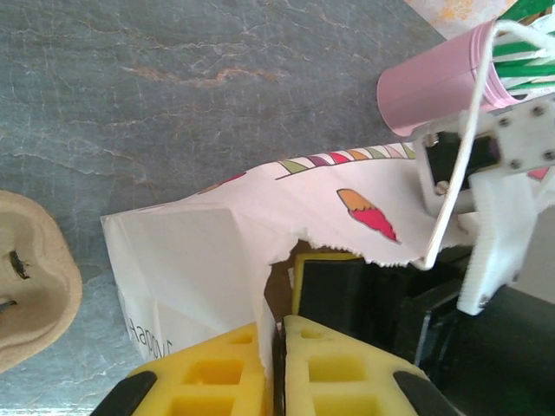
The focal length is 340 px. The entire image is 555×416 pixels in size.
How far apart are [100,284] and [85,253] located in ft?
0.095

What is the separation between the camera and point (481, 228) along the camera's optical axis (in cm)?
12.2

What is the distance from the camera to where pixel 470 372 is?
0.125 metres

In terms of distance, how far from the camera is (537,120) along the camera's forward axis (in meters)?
0.103

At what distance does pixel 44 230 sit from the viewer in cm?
21.5

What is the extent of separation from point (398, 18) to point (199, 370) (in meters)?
0.619

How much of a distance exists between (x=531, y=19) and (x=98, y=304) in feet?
1.581

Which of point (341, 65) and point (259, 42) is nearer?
point (259, 42)

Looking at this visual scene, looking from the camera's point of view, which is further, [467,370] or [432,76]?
[432,76]

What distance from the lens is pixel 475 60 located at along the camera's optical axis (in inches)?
14.86

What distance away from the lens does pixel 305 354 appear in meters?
0.070

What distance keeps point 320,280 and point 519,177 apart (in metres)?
0.091

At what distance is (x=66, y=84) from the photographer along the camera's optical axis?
28.0cm

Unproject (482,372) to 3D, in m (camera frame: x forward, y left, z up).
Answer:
(0.123, -0.076, -0.059)

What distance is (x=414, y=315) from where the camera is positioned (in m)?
0.117

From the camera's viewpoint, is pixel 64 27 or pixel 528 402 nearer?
pixel 528 402

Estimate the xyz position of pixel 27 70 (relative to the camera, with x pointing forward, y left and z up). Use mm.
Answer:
(266, 194, 109)
